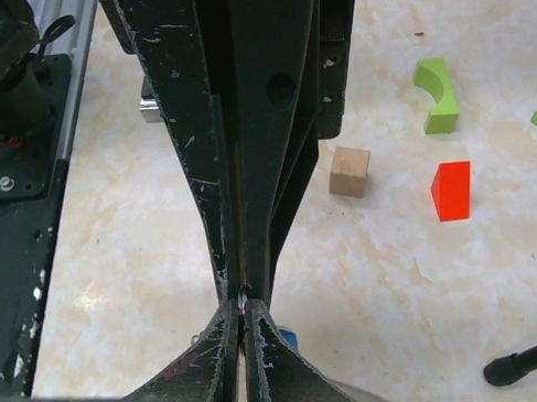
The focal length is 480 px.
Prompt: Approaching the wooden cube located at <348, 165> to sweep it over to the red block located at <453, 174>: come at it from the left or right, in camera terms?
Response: Left

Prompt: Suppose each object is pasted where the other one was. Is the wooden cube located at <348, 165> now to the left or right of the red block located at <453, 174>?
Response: Right

